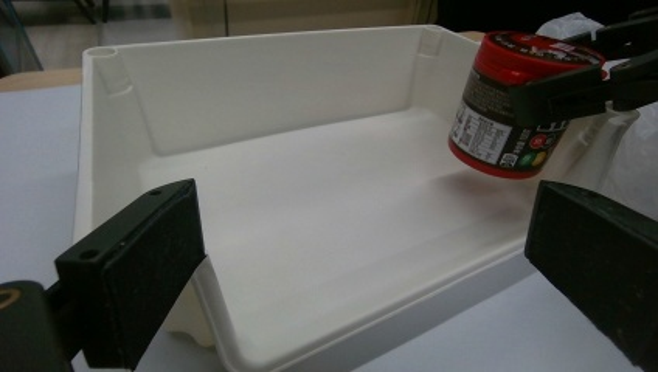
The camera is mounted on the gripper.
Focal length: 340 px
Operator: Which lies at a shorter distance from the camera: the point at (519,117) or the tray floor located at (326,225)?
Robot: The point at (519,117)
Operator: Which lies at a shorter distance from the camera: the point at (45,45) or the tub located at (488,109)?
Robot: The tub located at (488,109)
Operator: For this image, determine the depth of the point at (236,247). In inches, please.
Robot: 8.0 in
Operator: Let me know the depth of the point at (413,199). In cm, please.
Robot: 24.9 cm
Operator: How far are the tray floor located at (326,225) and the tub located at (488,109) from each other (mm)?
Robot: 122 mm
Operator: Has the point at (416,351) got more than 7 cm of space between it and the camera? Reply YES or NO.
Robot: YES
